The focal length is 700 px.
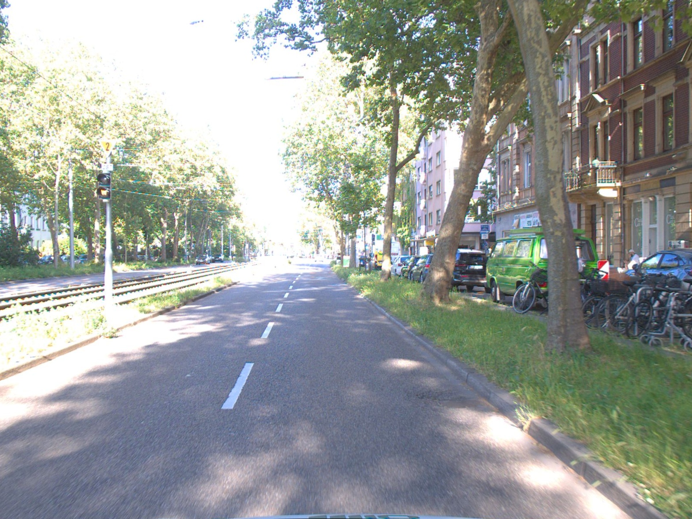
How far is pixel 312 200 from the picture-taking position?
2876 inches

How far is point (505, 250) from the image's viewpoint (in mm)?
19984

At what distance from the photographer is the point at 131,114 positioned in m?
60.1

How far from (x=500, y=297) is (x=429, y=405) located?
529 inches

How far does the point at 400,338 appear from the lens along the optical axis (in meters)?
12.9

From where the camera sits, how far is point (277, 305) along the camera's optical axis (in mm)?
20476

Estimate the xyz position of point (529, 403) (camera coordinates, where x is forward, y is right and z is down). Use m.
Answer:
(6.57, 1.71, 1.28)

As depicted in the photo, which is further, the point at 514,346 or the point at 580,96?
the point at 580,96

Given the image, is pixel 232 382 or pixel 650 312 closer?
pixel 232 382

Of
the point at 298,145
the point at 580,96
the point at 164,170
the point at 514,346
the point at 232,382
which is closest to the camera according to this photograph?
the point at 232,382

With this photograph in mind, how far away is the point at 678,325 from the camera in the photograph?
40.6 feet

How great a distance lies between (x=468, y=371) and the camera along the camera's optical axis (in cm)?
889

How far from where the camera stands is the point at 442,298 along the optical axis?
1910 centimetres

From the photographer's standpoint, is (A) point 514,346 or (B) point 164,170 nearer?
(A) point 514,346

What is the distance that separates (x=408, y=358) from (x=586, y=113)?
2646 centimetres

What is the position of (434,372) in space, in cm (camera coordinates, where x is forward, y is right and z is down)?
(933, 118, 143)

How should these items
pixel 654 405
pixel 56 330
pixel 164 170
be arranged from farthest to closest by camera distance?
pixel 164 170
pixel 56 330
pixel 654 405

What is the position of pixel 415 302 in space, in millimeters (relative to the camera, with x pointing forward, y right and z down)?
(18439, 1831, 1092)

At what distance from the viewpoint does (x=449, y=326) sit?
12409mm

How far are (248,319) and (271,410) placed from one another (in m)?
9.21

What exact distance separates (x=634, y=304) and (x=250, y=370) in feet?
23.5

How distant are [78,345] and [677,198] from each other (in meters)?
22.3

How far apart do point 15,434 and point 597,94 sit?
31313 mm
